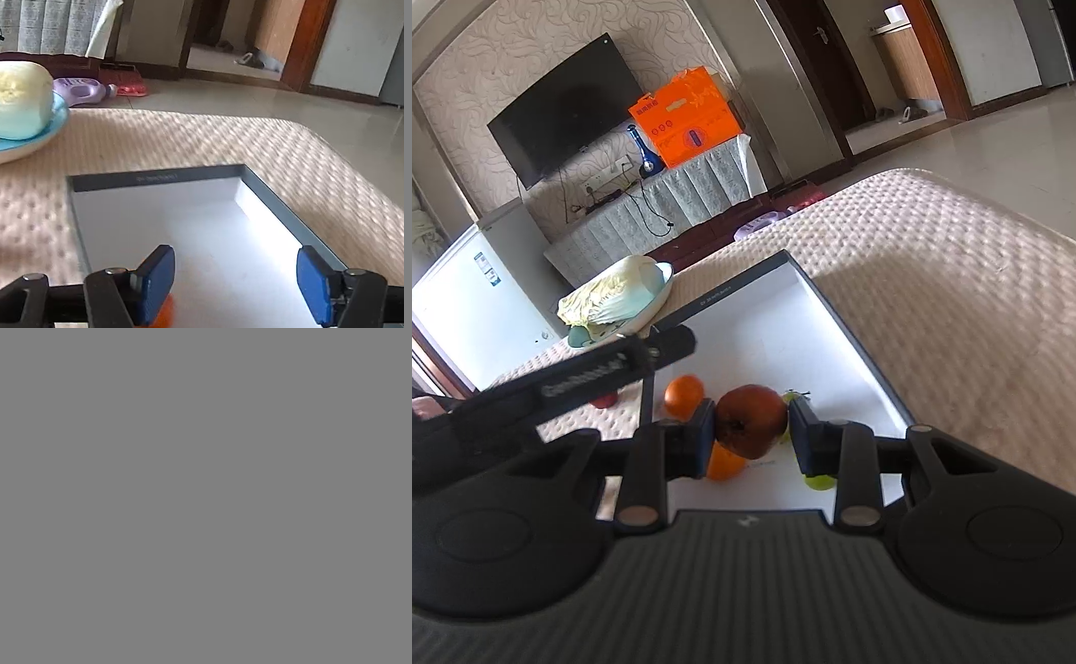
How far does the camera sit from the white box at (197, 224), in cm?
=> 33.2 centimetres
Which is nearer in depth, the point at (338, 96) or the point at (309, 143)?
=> the point at (309, 143)
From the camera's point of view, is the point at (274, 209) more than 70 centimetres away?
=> no
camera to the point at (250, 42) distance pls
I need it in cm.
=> 350.1 centimetres
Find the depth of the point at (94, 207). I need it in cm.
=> 30.1 centimetres
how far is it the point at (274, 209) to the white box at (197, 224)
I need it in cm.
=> 7.0 centimetres
